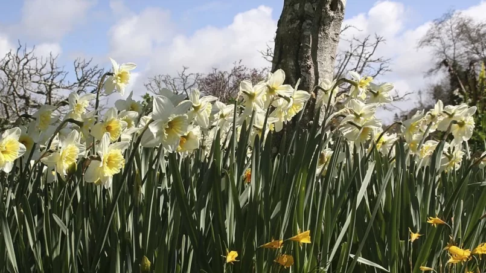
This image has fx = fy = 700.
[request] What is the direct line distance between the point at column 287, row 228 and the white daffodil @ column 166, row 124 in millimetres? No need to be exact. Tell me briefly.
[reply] Around 272 millimeters, point to point.
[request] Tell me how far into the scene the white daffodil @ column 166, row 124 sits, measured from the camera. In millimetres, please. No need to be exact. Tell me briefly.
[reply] Looks like 1114 millimeters.
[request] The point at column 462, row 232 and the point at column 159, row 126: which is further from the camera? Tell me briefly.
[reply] The point at column 462, row 232 is farther.
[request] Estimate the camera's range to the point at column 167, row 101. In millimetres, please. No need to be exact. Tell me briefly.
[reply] Maybe 1121 millimeters.
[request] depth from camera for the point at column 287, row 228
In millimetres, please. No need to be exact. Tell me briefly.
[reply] Its depth is about 1179 millimeters.
